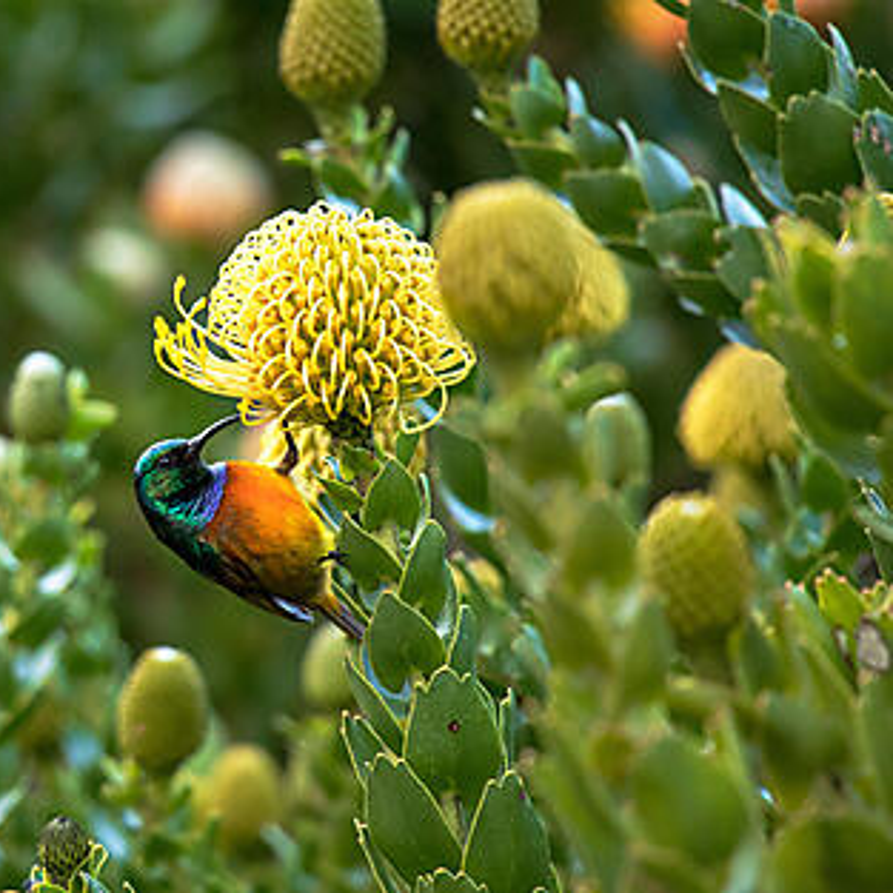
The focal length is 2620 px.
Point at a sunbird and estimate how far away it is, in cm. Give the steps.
Pixel: (241, 526)
Edge pixels: (146, 449), (360, 623)
Size in pixels = √((360 - 146)² + (623 - 449)²) = 276 px
Actual size ≈ 9.5 cm
Distance = focal length · actual size / size in pixels = 2620 · 9.5 / 276 = 90.2 cm
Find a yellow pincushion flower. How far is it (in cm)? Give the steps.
Pixel: (320, 323)
Edge pixels: (158, 335), (449, 318)
Size in pixels = √((449 - 158)² + (335 - 318)²) = 291 px
Actual size ≈ 9.6 cm
Distance = focal length · actual size / size in pixels = 2620 · 9.6 / 291 = 86.4 cm
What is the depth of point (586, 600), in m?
0.63
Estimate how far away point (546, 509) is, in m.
0.63
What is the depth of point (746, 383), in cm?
108.6
